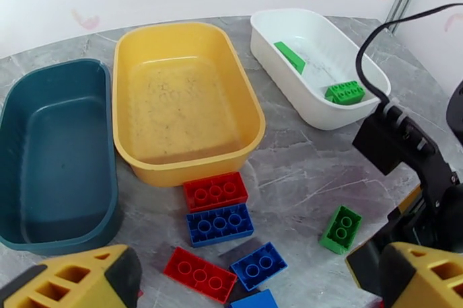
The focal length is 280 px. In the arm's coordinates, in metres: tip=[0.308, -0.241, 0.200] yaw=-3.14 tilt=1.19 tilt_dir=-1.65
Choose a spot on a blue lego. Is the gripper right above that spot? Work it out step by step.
Blue lego: at (258, 307)
Spot straight below the gripper: (223, 299)
Error right in the picture ≈ 0.030 m
Error up in the picture ≈ -0.007 m
Picture right, in the arm's axes = (cos(yaw), sin(yaw)) = (cos(-3.14), sin(-3.14)) = (-1.000, -0.002)
Picture up, in the arm's axes = (-sin(yaw), cos(yaw)) = (0.002, -1.000)
Move = error right × picture right + error up × picture up = 0.030 × (-1.000, -0.002) + (-0.007) × (0.002, -1.000) = (-0.030, 0.007) m
New position = tip + move = (0.308, -0.241) + (-0.030, 0.007) = (0.278, -0.234) m
Distance to move = √((-0.030)² + 0.007²) = 0.031 m
Lined up (within 0.02 m)? 0.031 ≥ 0.02, so no
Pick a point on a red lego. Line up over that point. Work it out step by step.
Red lego: at (186, 267)
Spot straight below the gripper: (223, 299)
Error right in the picture ≈ -0.037 m
Error up in the picture ≈ 0.028 m
Picture right, in the arm's axes = (cos(yaw), sin(yaw)) = (cos(-3.14), sin(-3.14)) = (-1.000, -0.002)
Picture up, in the arm's axes = (-sin(yaw), cos(yaw)) = (0.002, -1.000)
Move = error right × picture right + error up × picture up = -0.037 × (-1.000, -0.002) + 0.028 × (0.002, -1.000) = (0.037, -0.028) m
New position = tip + move = (0.308, -0.241) + (0.037, -0.028) = (0.345, -0.269) m
Distance to move = √(0.037² + (-0.028)²) = 0.046 m
Already lined up (within 0.02 m)? 0.046 ≥ 0.02, so no
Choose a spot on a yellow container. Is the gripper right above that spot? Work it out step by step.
Yellow container: at (189, 122)
Spot straight below the gripper: (223, 299)
Error right in the picture ≈ -0.059 m
Error up in the picture ≈ 0.217 m
Picture right, in the arm's axes = (cos(yaw), sin(yaw)) = (cos(-3.14), sin(-3.14)) = (-1.000, -0.002)
Picture up, in the arm's axes = (-sin(yaw), cos(yaw)) = (0.002, -1.000)
Move = error right × picture right + error up × picture up = -0.059 × (-1.000, -0.002) + 0.217 × (0.002, -1.000) = (0.059, -0.217) m
New position = tip + move = (0.308, -0.241) + (0.059, -0.217) = (0.367, -0.458) m
Distance to move = √(0.059² + (-0.217)²) = 0.225 m
Lined up (within 0.02 m)? 0.225 ≥ 0.02, so no
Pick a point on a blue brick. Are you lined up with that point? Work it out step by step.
Blue brick: at (225, 224)
Spot straight below the gripper: (223, 299)
Error right in the picture ≈ -0.003 m
Error up in the picture ≈ 0.079 m
Picture right, in the arm's axes = (cos(yaw), sin(yaw)) = (cos(-3.14), sin(-3.14)) = (-1.000, -0.002)
Picture up, in the arm's axes = (-sin(yaw), cos(yaw)) = (0.002, -1.000)
Move = error right × picture right + error up × picture up = -0.003 × (-1.000, -0.002) + 0.079 × (0.002, -1.000) = (0.003, -0.079) m
New position = tip + move = (0.308, -0.241) + (0.003, -0.079) = (0.311, -0.320) m
Distance to move = √(0.003² + (-0.079)²) = 0.079 m
Lined up (within 0.02 m)? 0.079 ≥ 0.02, so no
